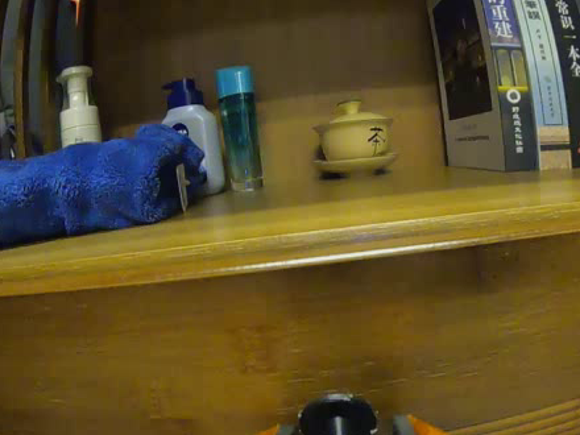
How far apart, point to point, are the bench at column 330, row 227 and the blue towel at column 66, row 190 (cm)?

16.0

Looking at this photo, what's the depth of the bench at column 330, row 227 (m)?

0.152

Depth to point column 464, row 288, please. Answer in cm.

14.0

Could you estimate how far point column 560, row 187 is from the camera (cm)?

18.7

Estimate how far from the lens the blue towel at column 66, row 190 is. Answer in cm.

22.3

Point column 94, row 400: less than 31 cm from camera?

yes

